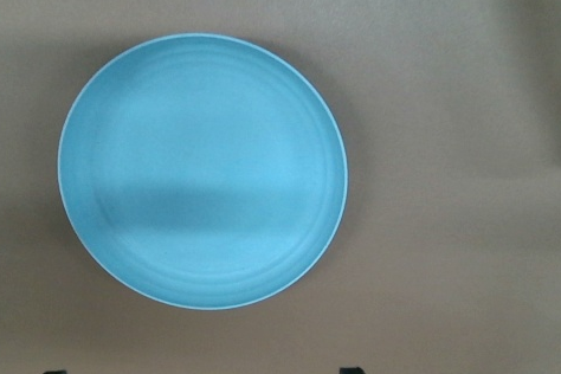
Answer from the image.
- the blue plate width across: 20 centimeters
